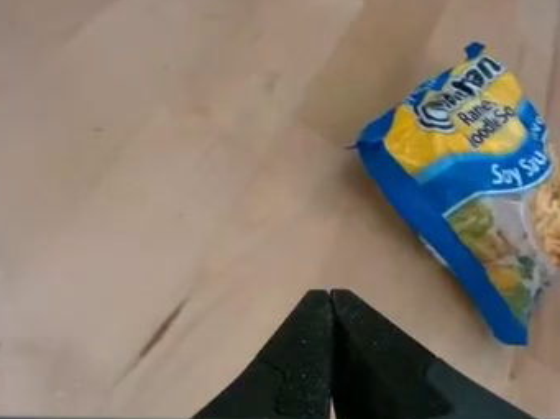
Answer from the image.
Question: Not the length, the width: how wide is the packet?
(A) 9.1 inches
(B) 4.2 inches
Answer: (B)

